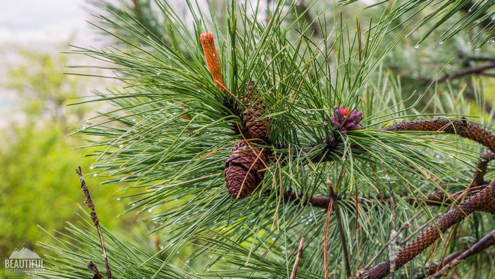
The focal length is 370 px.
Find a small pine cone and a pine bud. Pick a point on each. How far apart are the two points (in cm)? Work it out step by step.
Small pine cone: pixel (253, 114), depth: about 47.8 cm
Pine bud: pixel (345, 120), depth: about 45.6 cm
Offset across the image: about 11.3 cm
Depth offset = 47.8 - 45.6 = 2.2 cm
Total distance = sqrt(offset across the image^2 + depth offset^2) = sqrt(11.3^2 + 2.2^2) = 11.5 cm
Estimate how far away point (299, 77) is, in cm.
46.7
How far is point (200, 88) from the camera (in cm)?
42.2
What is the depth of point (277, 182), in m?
0.48
